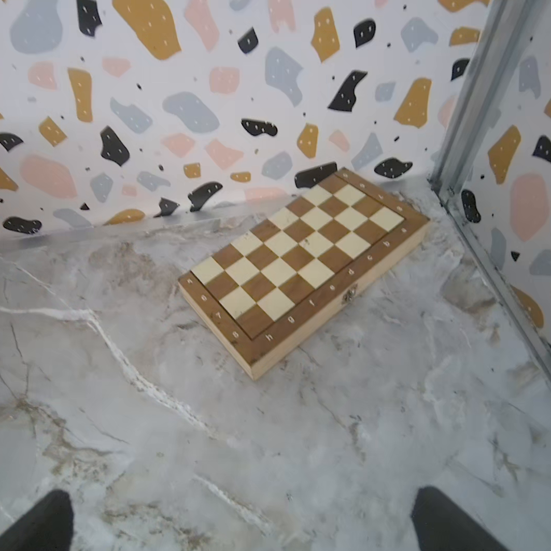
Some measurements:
How much left-right adjustment before the fingers are lined up with the chessboard at (302, 263)? Report lengths in inches. Positive means right. -> 2.1
How far to go forward till I'm level with the chessboard at (302, 263)? Report lengths in inches. -> 10.3
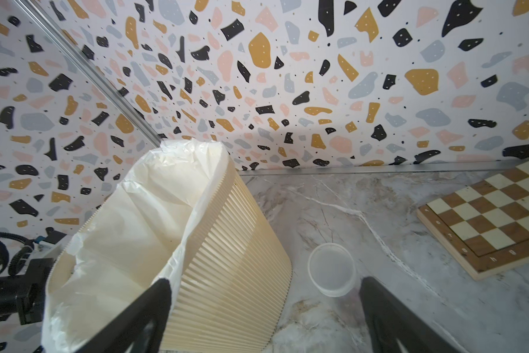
How much left-right adjustment before the fingers are lined up with the chessboard at (491, 214)? Report lengths in inches. Positive means right. -> 14.3
How far to go forward till I'm level with the chessboard at (491, 214)? Report lengths in inches. -> 7.9
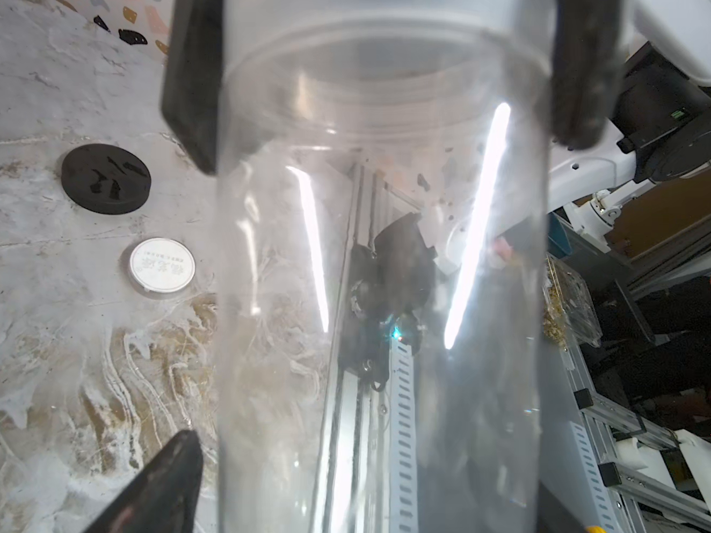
How much left-right adjustment before the fingers are lined up with the black lid? Report lengths in inches. Use signs: + is right. -> -10.1
How far to go forward till I'm level with the black lid? Report lengths in inches. -> 13.0
